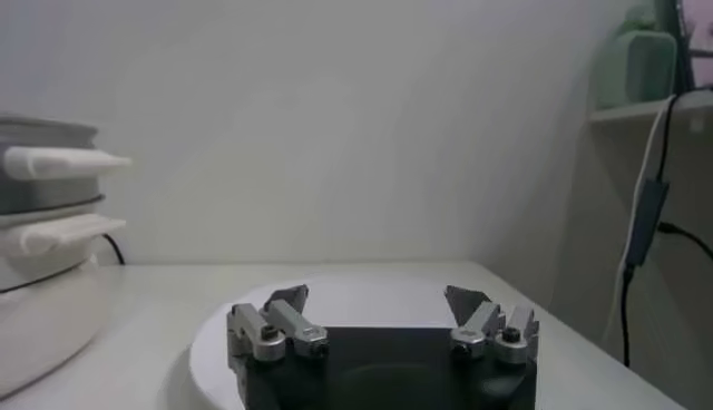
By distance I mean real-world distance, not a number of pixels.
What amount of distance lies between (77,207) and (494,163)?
1.989 ft

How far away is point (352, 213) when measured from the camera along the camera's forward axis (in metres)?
0.651

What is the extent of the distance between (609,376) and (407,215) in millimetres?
386

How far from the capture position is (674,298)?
0.731m

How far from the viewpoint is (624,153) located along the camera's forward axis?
26.94 inches

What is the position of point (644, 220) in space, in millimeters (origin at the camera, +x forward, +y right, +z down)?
(508, 399, 19)

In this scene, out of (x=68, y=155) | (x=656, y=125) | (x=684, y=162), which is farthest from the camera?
(x=684, y=162)

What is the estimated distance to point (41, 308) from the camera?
0.996 feet

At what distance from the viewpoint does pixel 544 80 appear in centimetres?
64.6

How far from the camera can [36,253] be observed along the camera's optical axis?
0.279 meters

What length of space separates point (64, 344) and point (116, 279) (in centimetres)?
26.5

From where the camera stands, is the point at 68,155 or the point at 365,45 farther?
the point at 365,45

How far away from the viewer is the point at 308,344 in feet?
0.463

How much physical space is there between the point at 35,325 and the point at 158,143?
14.77 inches

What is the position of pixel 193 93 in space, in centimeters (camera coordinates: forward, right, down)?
(59.7, -27.5, -18.6)

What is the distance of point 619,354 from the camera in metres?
0.624

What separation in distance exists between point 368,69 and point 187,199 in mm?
378

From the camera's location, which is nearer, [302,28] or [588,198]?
[302,28]

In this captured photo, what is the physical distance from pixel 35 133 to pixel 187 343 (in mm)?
237

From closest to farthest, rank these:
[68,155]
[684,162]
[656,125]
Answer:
[68,155], [656,125], [684,162]

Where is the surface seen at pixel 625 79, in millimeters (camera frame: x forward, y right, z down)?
(616, 452, -216)

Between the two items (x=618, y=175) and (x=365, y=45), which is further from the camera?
(x=618, y=175)

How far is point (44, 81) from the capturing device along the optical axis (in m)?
0.590
